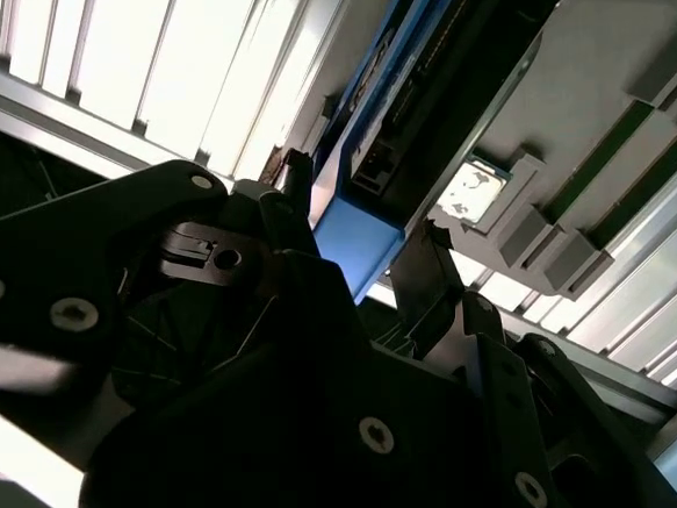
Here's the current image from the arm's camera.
Q: Not the pixel distance, the real one: how far is the spot at pixel x=70, y=438 from the spot at pixel x=639, y=330?
(a) 210 mm
(b) 375 mm
A: (b)
Q: Is the spot at pixel x=70, y=438 nearer the camera than the spot at pixel x=398, y=201, or is it the reverse?
(a) the spot at pixel x=70, y=438
(b) the spot at pixel x=398, y=201
A: (a)
Q: What's the z-distance of the spot at pixel x=137, y=363 from the camera?
(a) 1460 mm
(b) 957 mm
A: (a)
Q: Pick the nearer of the spot at pixel x=374, y=236 and the spot at pixel x=93, y=128.
(a) the spot at pixel x=374, y=236
(b) the spot at pixel x=93, y=128
A: (a)
Q: Which is the more faraway one, the spot at pixel x=639, y=330 or the spot at pixel x=345, y=305?
(a) the spot at pixel x=639, y=330
(b) the spot at pixel x=345, y=305
A: (a)
Q: Give me the direct distance from the spot at pixel x=398, y=201 to the spot at pixel x=345, y=305.
(a) 78 mm
(b) 257 mm
(c) 142 mm
(d) 43 mm
A: (d)
Q: Distance, the spot at pixel x=137, y=363 to the spot at pixel x=93, y=128?
(a) 612 mm
(b) 912 mm
(c) 1359 mm
A: (c)
